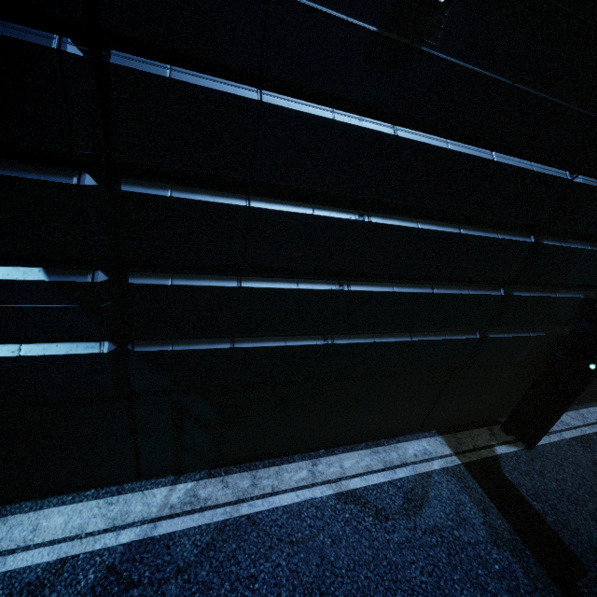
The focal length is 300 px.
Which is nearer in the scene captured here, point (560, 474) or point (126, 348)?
point (126, 348)

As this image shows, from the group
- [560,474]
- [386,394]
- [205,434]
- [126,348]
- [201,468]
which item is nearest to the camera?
[126,348]

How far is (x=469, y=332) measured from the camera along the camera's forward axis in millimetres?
5539

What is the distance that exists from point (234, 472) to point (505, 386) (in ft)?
21.7

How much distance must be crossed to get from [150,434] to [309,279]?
3.46 metres

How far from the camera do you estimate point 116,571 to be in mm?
4094

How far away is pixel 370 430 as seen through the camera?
21.3 feet

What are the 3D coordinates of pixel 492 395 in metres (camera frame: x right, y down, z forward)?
(4.81, 2.39, 7.38)

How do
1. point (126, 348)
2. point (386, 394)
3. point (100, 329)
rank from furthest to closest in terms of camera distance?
point (386, 394) > point (126, 348) > point (100, 329)

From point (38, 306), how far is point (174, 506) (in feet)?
12.7

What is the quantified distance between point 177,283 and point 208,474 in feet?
13.1

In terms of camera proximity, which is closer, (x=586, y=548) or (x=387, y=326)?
(x=387, y=326)

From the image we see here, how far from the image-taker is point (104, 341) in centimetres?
350

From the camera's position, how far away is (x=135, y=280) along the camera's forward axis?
126 inches

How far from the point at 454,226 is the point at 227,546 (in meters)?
5.83

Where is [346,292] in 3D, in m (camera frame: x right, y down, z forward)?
(0.66, -0.08, 4.10)

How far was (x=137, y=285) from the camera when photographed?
3.21 meters

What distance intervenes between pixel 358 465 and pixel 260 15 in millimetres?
7080

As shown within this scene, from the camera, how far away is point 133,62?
7.73 feet

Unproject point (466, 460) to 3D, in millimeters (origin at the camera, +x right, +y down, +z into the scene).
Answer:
(3834, 3685, 6797)

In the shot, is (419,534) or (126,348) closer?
(126,348)

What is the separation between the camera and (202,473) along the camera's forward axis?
5.44 m

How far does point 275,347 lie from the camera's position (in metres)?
4.22
